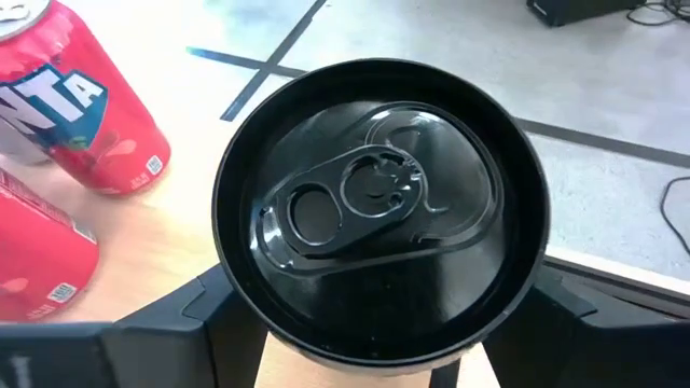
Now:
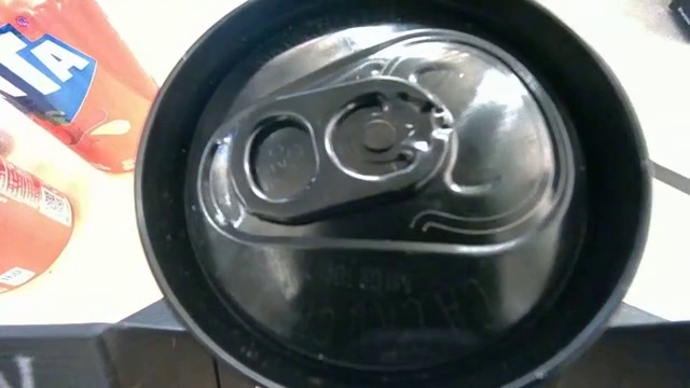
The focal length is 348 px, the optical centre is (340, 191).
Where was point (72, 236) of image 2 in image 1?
[100, 258]
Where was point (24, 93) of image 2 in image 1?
[53, 123]
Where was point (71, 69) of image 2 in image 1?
[91, 97]
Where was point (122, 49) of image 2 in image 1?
[122, 79]
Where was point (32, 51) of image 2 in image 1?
[64, 83]
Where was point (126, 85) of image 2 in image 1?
[130, 109]
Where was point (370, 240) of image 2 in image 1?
moved
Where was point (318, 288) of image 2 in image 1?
moved
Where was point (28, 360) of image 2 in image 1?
on the gripper
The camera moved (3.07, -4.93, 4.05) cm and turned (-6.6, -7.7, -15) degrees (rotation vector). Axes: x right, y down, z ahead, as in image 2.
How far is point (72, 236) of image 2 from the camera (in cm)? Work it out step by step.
In image 1: (100, 258)
Lens distortion: small
Without the rotation = (100, 258) rotated by (6.6, 7.7, 15) degrees = (161, 161)
Shift in x = 161 - 72 = 89 px
Pixels from centre = 161 - 340 = -179 px
Depth = (focal length * move right - pixels from centre * move ahead) / shift = (348 * 3.07 - (-179) * 4.05) / 89 = (1068.36 - (-724.95)) / 89 = 1793.31 / 89 = 20.1 cm
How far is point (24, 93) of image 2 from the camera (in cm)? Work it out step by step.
In image 1: (53, 123)
Lens distortion: small
Without the rotation = (53, 123) rotated by (6.6, 7.7, 15) degrees = (144, 26)
Shift in x = 144 - 24 = 120 px
Pixels from centre = 144 - 340 = -196 px
Depth = (focal length * move right - pixels from centre * move ahead) / shift = (348 * 3.07 - (-196) * 4.05) / 120 = (1068.36 - (-793.8)) / 120 = 1862.16 / 120 = 15.5 cm
